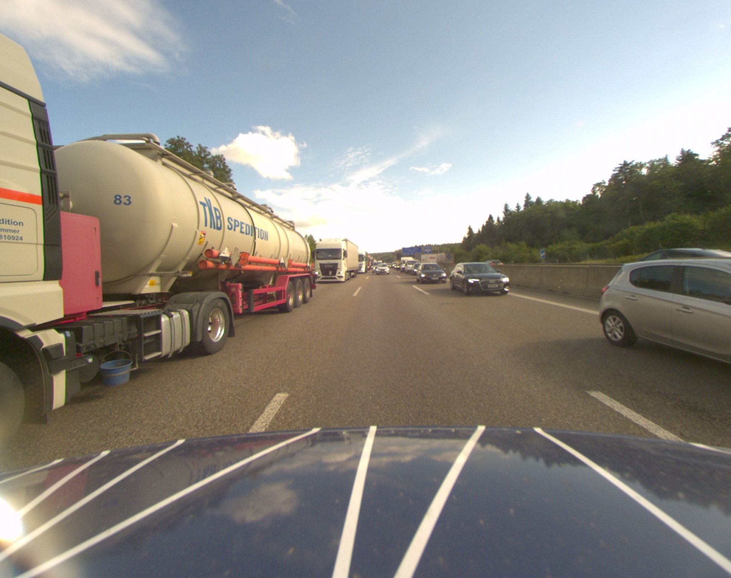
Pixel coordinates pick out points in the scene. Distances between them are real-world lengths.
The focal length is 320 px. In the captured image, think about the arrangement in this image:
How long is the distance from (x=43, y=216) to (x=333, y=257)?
24.0 metres

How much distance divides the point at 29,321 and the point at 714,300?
7616 millimetres

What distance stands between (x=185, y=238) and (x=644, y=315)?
723 centimetres

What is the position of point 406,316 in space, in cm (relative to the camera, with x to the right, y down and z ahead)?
(125, 81, 968)

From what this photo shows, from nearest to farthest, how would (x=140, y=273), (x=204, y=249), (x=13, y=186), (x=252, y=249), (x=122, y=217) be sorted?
(x=13, y=186) < (x=122, y=217) < (x=140, y=273) < (x=204, y=249) < (x=252, y=249)

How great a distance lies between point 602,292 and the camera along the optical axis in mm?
5599

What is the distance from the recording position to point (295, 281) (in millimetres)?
11462

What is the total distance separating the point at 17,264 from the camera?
8.89 feet

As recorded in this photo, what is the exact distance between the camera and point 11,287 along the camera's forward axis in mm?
2684

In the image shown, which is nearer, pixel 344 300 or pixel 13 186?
pixel 13 186

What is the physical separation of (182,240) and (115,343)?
6.11 ft

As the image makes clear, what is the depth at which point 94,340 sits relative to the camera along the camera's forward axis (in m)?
3.70

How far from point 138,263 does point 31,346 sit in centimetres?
199

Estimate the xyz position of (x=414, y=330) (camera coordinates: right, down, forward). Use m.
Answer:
(1.22, 0.98, 7.86)

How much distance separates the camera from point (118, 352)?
4.04m

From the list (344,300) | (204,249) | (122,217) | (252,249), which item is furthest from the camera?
(344,300)

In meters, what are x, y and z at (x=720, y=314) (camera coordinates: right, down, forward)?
(4.07, 0.29, 3.58)

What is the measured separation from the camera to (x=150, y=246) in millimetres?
4628

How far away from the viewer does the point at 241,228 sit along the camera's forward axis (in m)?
7.41

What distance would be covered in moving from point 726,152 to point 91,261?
112619mm

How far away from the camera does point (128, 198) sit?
174 inches

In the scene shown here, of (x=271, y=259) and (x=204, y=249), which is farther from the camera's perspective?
(x=271, y=259)
